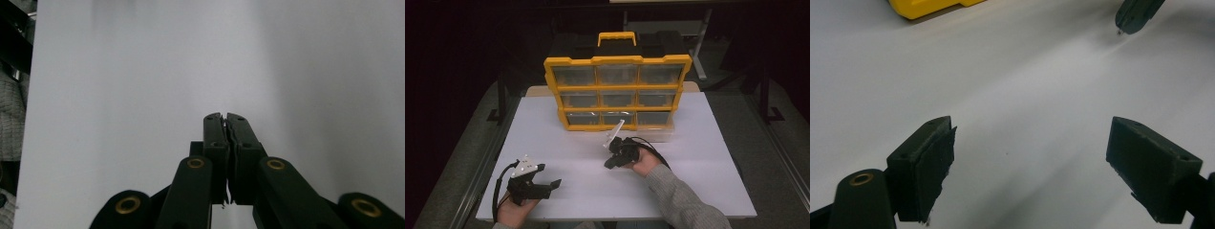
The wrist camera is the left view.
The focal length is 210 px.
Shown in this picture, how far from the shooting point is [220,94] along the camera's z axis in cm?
14.3

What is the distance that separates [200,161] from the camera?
0.228 feet

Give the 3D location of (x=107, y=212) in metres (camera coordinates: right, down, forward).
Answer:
(-0.024, 0.025, 0.052)

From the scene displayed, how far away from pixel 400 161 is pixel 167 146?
0.14 metres

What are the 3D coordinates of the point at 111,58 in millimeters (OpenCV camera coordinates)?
(-74, -45, 167)

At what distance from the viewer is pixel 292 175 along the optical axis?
0.06 meters

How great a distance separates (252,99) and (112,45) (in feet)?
0.40

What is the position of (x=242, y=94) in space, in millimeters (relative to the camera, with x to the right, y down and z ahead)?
(27, -14, 140)

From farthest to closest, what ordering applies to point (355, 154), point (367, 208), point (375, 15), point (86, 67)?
1. point (86, 67)
2. point (375, 15)
3. point (355, 154)
4. point (367, 208)

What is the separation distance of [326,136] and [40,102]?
210 millimetres

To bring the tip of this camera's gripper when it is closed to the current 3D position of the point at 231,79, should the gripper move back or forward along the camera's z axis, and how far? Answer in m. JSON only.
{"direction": "forward", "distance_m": 0.032}

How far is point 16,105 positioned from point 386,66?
0.37 m

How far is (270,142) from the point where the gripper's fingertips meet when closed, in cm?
3.9

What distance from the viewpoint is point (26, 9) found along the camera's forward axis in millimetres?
1091

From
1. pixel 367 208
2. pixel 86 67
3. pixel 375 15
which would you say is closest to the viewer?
pixel 367 208

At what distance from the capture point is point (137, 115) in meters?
0.15

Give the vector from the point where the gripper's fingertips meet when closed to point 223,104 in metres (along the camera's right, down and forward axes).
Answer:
(0.006, -0.013, 0.028)

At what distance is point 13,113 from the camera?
0.25 m

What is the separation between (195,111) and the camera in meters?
0.14

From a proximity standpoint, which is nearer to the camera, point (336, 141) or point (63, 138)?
point (336, 141)

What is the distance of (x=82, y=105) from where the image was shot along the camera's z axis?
159mm

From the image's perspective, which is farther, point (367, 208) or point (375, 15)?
point (375, 15)

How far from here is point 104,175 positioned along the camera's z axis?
140 millimetres

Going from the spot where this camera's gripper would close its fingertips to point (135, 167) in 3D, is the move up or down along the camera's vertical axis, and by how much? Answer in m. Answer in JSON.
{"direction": "down", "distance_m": 0.029}

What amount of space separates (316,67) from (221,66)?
6.4cm

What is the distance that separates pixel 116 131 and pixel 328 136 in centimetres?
14.0

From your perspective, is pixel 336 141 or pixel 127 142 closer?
pixel 336 141
